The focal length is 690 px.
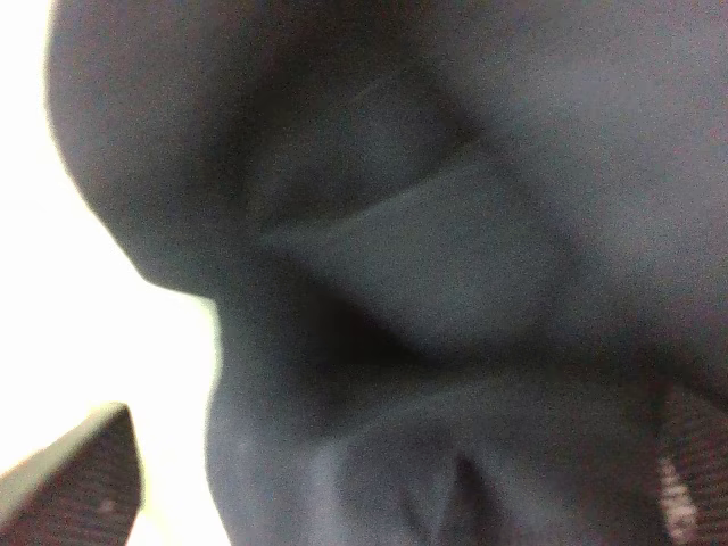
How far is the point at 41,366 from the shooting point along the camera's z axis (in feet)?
0.858

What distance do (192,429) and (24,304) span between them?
3.16 inches

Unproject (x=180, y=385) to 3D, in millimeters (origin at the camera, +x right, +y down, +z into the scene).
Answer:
(-63, 40, 241)

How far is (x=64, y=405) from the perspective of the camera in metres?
0.261

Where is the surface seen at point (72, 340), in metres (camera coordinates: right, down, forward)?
(-0.106, 0.026, 0.254)

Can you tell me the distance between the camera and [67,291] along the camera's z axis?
0.823 feet

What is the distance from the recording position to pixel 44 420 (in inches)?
10.45

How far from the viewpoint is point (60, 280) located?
25.1cm

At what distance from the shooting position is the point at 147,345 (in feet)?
0.797

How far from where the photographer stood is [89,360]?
0.253 m

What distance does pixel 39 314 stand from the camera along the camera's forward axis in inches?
10.13

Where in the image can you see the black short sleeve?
(455,249)
